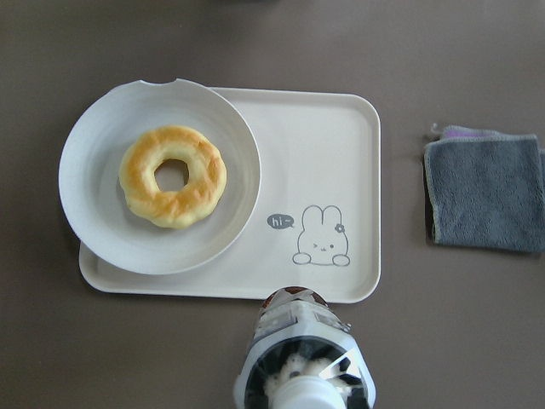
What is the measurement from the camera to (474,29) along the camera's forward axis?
0.459m

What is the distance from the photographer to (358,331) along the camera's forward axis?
40.1 centimetres

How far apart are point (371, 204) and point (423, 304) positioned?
0.116 metres

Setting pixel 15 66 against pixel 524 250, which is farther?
pixel 15 66

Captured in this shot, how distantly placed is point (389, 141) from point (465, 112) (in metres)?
0.094

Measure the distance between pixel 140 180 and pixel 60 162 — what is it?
8.1 cm

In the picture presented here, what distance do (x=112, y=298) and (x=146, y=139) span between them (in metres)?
0.167

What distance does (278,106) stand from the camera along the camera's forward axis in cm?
43.9

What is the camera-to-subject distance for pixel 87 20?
1.501 ft

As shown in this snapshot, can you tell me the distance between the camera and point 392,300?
406 millimetres

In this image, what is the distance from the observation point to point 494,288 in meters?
0.409

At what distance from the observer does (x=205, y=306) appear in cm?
40.4

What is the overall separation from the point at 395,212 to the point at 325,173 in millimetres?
85

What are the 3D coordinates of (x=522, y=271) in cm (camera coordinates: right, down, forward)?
(26.1, 7.1, 41.2)

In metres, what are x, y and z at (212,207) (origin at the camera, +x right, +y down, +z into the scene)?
(-0.062, 0.004, 0.398)

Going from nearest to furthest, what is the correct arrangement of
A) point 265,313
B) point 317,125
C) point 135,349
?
point 265,313 → point 135,349 → point 317,125

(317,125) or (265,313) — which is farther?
(317,125)

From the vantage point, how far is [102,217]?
1.326ft

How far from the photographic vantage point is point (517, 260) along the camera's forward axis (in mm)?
414

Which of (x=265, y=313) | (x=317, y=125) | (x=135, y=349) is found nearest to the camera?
(x=265, y=313)

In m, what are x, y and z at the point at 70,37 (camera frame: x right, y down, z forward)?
(-0.235, -0.191, 0.454)

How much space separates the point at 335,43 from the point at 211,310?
32.7 centimetres

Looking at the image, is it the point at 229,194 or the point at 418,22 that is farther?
the point at 418,22
